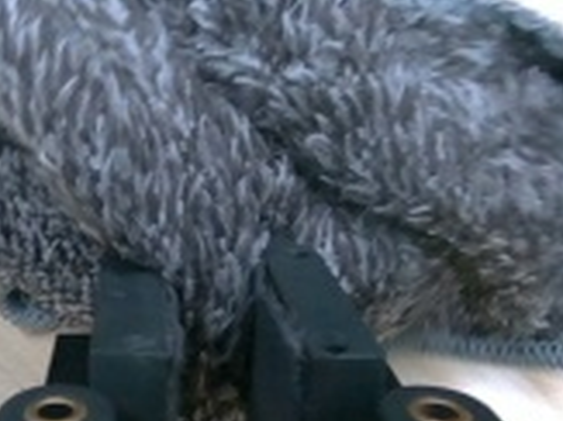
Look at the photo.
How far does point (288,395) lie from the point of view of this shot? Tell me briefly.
Estimated at 78 mm.
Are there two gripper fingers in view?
Yes, two
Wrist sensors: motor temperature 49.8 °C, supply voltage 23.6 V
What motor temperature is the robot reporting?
49.8 °C
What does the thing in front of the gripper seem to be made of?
Soft, fluffy fabric
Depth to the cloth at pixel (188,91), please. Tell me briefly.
Maybe 93 mm.
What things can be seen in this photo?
Fluffy grey fabric, dark gripper fingers, a pale surface
